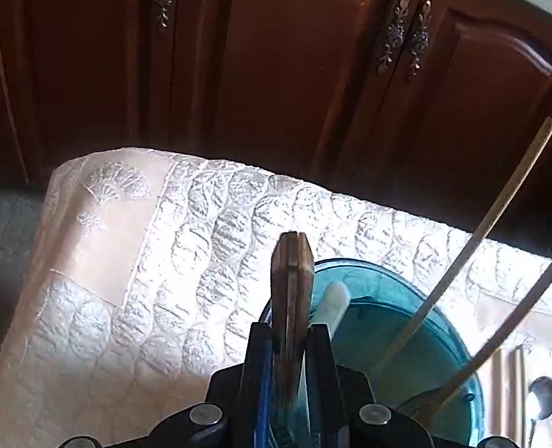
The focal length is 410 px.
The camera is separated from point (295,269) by 4.0 inches.
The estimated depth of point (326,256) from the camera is 13.1 inches.
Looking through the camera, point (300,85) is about 28.6 inches away.
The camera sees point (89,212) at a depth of 12.2 inches.
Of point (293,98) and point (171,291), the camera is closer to point (171,291).
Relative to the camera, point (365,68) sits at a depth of 27.1 inches.
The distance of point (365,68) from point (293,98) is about 5.8 inches.
